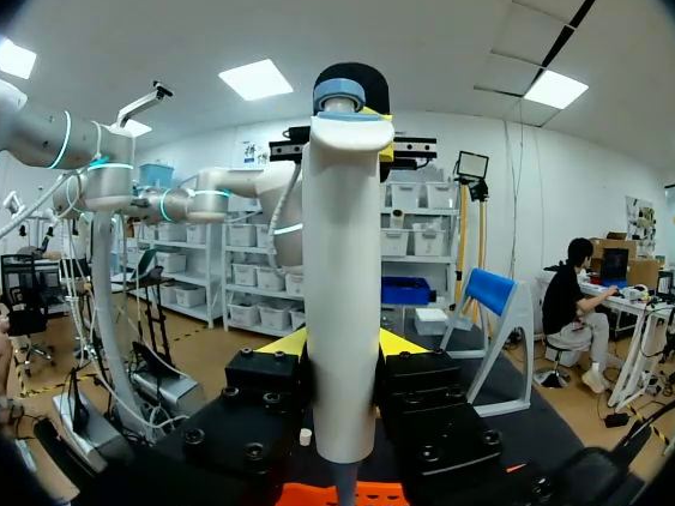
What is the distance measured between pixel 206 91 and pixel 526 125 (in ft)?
12.728

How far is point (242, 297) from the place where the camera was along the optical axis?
2854mm

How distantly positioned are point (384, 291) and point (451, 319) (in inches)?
58.75

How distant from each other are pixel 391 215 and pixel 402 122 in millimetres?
1367

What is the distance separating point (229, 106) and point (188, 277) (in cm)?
216.2

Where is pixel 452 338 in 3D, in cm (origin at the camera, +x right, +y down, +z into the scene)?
(39.6, 30.3, 77.9)

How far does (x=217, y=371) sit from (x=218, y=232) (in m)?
1.748

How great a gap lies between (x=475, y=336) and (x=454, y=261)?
1455mm

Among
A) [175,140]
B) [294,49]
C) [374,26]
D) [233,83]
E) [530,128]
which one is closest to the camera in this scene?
[374,26]

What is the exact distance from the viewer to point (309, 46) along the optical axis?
5.056 ft

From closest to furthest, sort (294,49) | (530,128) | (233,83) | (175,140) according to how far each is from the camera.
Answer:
(294,49), (233,83), (530,128), (175,140)

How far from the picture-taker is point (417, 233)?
2.084 meters

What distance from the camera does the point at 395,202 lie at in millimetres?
2195

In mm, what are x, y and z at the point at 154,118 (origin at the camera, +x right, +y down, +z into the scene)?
(-2595, -1825, 2461)

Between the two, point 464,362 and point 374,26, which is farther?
point 374,26

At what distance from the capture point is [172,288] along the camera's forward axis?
112.80 inches

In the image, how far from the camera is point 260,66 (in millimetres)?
1755

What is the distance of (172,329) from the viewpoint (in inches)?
92.96

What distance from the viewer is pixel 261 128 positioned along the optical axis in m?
2.983

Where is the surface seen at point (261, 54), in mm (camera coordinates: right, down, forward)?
(-673, -1696, 1615)

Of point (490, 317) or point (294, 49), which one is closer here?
point (294, 49)

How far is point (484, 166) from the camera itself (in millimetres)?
1769

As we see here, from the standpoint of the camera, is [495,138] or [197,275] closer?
[495,138]
